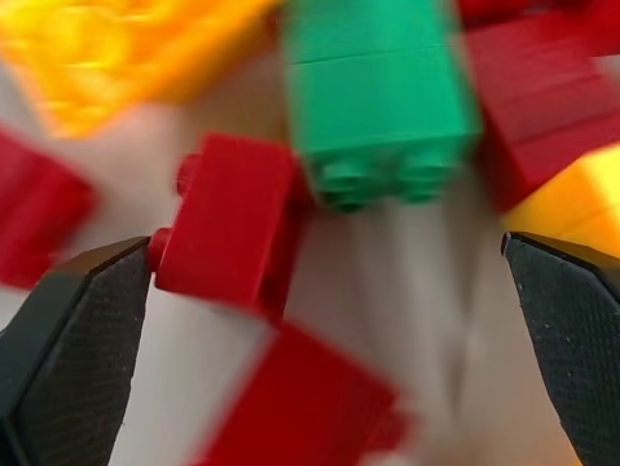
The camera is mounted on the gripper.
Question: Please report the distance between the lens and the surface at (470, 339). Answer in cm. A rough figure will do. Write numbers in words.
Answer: Eleven centimetres

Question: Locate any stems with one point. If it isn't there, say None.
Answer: None

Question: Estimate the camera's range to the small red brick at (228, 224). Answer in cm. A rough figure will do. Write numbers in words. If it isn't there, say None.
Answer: Nine centimetres

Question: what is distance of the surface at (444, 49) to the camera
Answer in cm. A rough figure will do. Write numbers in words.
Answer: Nine centimetres

